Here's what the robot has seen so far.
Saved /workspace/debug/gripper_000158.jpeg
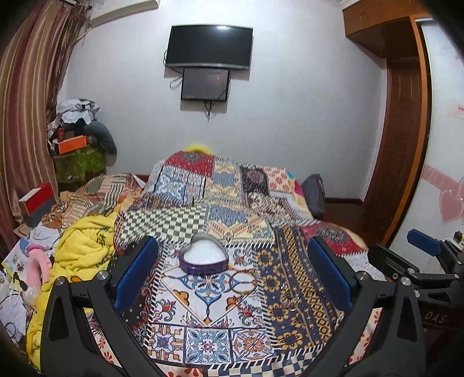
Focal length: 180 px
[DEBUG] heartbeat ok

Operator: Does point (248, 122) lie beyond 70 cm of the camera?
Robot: yep
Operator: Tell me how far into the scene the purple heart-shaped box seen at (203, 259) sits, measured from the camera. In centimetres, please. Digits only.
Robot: 33.7
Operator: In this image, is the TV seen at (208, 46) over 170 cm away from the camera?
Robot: nope
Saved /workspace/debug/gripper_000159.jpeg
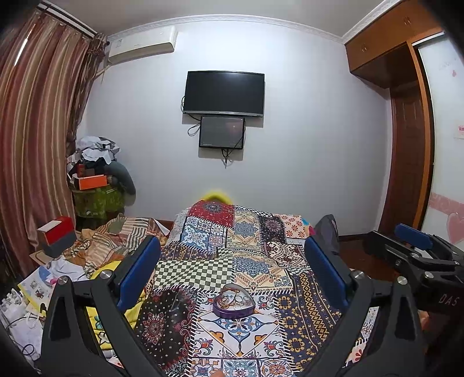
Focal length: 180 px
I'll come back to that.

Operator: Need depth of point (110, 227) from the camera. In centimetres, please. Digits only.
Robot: 99.9
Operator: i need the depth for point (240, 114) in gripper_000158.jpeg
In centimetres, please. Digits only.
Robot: 149.2
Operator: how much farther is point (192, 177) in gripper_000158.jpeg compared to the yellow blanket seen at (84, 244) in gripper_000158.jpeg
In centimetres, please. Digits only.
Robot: 43.8
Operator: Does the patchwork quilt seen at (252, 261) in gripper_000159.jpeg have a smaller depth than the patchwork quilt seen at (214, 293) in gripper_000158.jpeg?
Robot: nope
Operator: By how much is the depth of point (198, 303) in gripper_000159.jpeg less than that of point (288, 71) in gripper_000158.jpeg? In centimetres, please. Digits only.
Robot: 96.2
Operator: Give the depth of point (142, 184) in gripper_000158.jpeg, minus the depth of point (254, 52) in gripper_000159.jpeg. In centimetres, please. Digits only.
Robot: -40.9
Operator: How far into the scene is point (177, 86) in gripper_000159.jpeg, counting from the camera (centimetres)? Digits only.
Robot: 149.0
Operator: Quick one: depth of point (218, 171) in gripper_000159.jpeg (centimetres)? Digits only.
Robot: 166.5
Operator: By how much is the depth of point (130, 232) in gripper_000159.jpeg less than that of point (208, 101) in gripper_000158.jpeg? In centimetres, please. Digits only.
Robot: 36.4
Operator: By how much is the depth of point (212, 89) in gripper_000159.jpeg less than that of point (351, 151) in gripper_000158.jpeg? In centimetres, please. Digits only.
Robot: 25.3
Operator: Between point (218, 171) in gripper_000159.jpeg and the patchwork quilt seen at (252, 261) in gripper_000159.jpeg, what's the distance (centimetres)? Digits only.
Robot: 118.4
